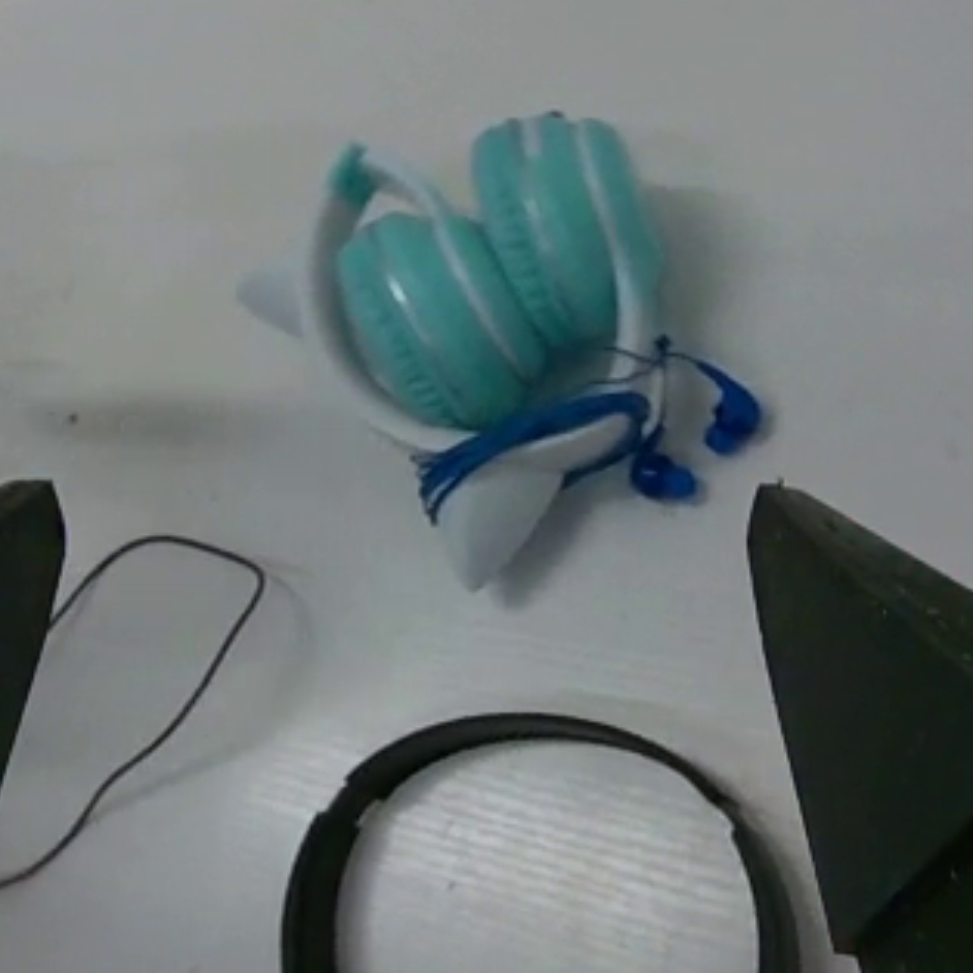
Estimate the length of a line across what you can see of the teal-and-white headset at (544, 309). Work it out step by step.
Actual size ≈ 12.2 cm
Edges: (353, 408), (659, 251)
Apparent size = √((659 − 353)² + (408 − 251)²) = 344 px
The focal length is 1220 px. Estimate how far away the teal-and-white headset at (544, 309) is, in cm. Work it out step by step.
Depth = focal length × actual size / apparent size = 1220 × 12.2 / 344 = 43.3 cm
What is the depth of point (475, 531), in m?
0.416
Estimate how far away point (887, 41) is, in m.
0.478
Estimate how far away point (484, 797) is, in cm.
40.4
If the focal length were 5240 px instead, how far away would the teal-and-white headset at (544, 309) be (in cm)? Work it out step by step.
Depth = focal length × actual size / apparent size = 5240 × 12.2 / 344 = 185.8 cm
